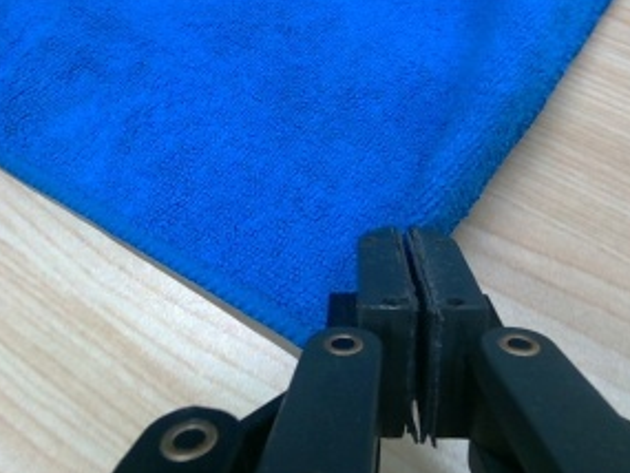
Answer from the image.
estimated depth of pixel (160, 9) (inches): 7.2
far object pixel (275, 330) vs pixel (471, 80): pixel (471, 80)
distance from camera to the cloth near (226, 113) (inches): 6.1
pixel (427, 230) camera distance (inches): 3.9
